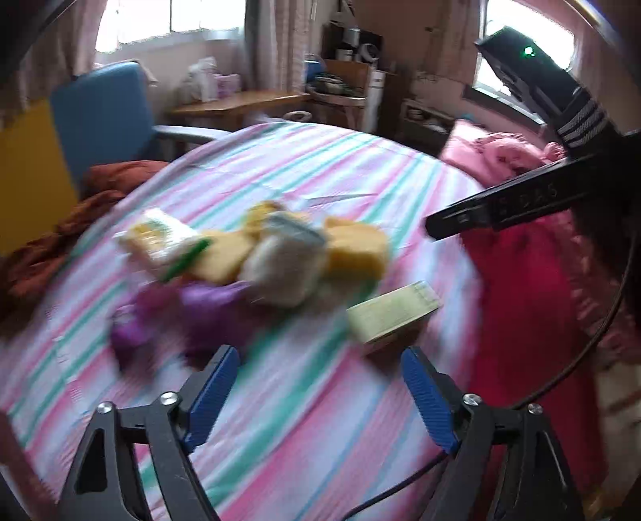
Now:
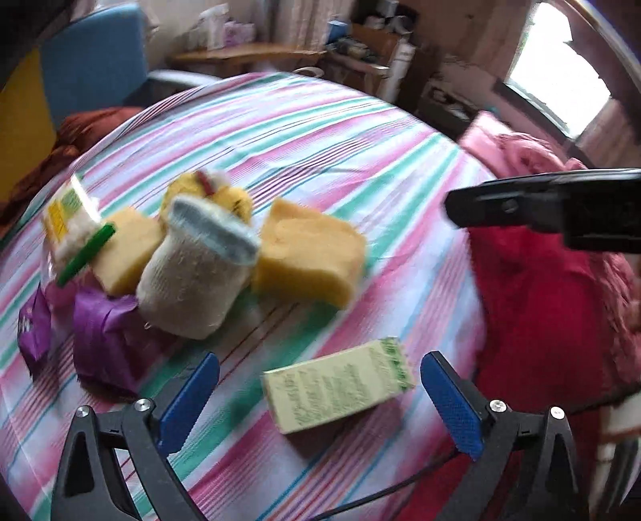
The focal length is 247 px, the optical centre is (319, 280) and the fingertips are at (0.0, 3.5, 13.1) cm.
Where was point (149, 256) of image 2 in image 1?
[246, 254]
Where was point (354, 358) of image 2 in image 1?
[401, 293]
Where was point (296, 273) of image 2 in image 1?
[352, 255]
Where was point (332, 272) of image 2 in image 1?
[374, 252]
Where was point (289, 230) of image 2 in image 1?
[339, 232]
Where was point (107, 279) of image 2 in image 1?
[212, 274]
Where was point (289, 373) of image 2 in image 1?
[364, 305]
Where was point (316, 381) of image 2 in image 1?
[382, 307]
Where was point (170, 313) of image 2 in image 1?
[277, 287]
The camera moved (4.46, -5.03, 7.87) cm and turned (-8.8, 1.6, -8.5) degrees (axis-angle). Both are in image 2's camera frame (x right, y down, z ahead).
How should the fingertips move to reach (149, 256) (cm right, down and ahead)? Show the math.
Same point in image 1: (246, 254)
Lens distortion: too large to triangulate
Depth ~ 13.0 cm
Right of the camera ~ -10.8 cm
Down from the camera ~ -1.5 cm
From the fingertips = (right, down, depth) - fingertips = (-10.8, -1.5, 13.0) - (0.0, 3.5, 13.1) = (-10.8, -5.0, -0.1) cm
If I closed now, would that point be between the fingertips? no
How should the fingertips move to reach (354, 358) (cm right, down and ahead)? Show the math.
Same point in image 1: (401, 293)
Lens distortion: small
With the camera's turn undone = (401, 293) rotated by (8.8, -1.6, 8.5) degrees = (393, 267)
Disparity in y = 267 - 358 = -91 px
Pixels from centre = 267 - 280 = -13 px
Depth = (focal length * move down - pixels from centre * move ahead) / disparity = (247 * (-5.03) - (-13) * 7.87) / (-91) = (-1242.41 - (-102.31)) / (-91) = -1140.1 / (-91) = 12.5 cm
Right of the camera ~ 1.9 cm
Down from the camera ~ 4.1 cm
From the fingertips = (right, down, depth) - fingertips = (1.9, 4.1, 12.5) - (0.0, 3.5, 13.1) = (1.9, 0.6, -0.6) cm
If I closed now, would that point be between the fingertips? yes
